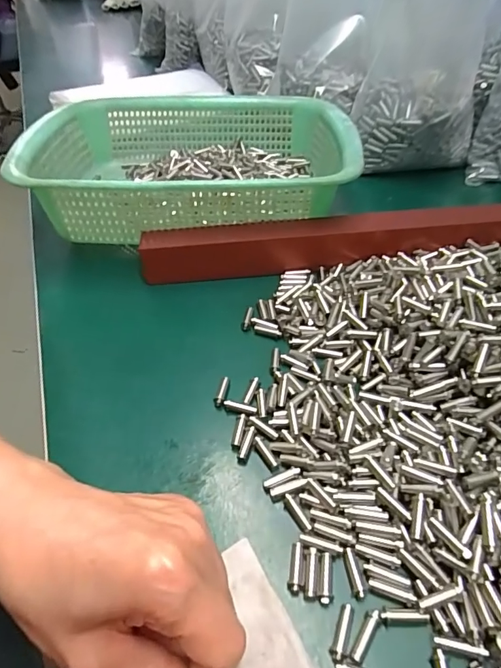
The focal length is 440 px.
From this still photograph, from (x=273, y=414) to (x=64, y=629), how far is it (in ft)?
0.487

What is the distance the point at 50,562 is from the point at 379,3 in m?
0.560

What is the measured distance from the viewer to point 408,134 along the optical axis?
448mm

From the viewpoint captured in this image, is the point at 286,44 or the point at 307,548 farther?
the point at 286,44

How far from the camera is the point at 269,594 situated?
212 millimetres

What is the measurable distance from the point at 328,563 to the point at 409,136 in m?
0.411

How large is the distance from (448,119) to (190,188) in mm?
287

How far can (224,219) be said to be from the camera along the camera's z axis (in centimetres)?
36.8

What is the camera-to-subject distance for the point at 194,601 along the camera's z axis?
161mm

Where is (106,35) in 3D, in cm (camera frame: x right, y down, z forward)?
(-44.2, -91.6, 130.4)

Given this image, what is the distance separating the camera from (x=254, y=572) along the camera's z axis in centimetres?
21.8

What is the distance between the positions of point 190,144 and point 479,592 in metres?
0.489

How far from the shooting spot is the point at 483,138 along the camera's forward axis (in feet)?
1.541

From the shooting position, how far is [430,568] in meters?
0.211

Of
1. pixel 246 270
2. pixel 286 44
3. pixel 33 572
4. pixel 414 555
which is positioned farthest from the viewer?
pixel 286 44

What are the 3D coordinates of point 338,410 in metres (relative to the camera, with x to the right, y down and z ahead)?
(0.053, 0.045, 0.270)

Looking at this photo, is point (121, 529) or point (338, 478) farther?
point (338, 478)

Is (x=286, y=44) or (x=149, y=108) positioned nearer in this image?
(x=149, y=108)

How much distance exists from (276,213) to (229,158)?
12.4 centimetres

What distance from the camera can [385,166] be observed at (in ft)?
1.598

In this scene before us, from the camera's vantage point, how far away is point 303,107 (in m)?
0.482

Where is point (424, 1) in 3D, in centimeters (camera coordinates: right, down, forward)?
(18.4, -35.2, 44.8)

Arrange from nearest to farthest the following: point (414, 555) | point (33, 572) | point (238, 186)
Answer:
point (33, 572), point (414, 555), point (238, 186)
